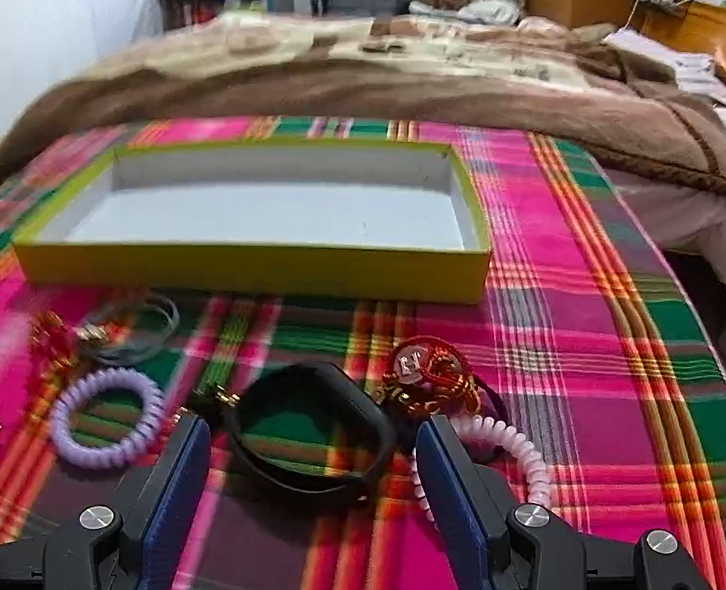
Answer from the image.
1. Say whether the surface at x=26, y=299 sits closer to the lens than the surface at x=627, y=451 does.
nope
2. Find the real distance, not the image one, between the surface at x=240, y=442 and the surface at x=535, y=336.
14.9 cm
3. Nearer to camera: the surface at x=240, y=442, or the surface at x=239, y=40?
the surface at x=240, y=442
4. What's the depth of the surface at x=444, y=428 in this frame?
10.7 cm
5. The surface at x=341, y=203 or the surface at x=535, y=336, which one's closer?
the surface at x=535, y=336
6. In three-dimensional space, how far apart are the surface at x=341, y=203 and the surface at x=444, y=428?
23.5 cm
